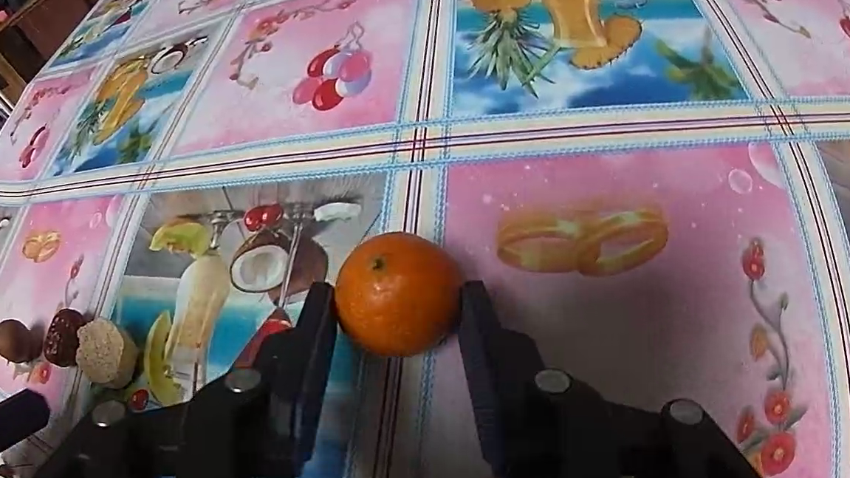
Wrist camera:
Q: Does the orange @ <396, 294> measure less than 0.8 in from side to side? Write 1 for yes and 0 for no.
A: 0
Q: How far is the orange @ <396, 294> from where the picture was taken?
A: I'd say 0.106 m.
